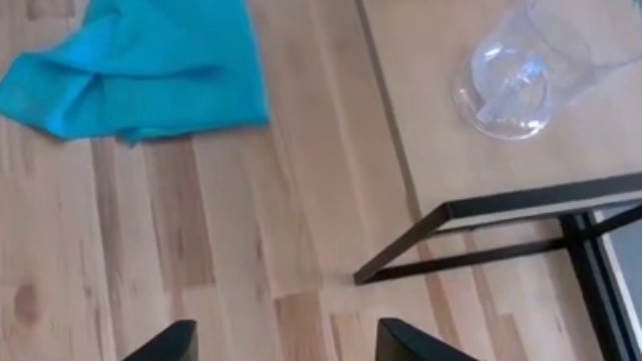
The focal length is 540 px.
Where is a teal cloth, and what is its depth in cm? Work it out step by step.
Location: (151, 76)
Edge pixels: (0, 81), (257, 45)
Size in pixels = sqrt((257 - 0)^2 + (81 - 45)^2) = 260 px
True size ≈ 22.9 cm
Depth = focal length * true size / size in pixels = 540 * 22.9 / 260 = 47.6 cm
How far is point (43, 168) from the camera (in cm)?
45.4
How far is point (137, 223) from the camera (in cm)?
45.0
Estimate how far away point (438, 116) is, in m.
0.338
